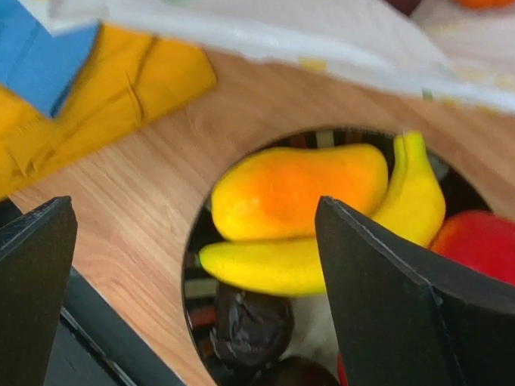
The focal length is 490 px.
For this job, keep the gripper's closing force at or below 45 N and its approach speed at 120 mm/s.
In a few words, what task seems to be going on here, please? Picking or placing fruit at a bowl
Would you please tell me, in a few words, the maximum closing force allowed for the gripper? 45 N
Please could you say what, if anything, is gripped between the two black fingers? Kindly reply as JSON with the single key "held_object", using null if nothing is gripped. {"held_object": null}
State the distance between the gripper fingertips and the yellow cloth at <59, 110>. 285 millimeters away.
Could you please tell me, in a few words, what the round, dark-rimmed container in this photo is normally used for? Holding or serving food
